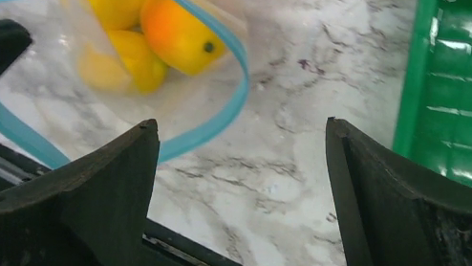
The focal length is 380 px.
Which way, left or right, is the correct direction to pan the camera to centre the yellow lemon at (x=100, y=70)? Left
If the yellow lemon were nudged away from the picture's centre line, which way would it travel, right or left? Left
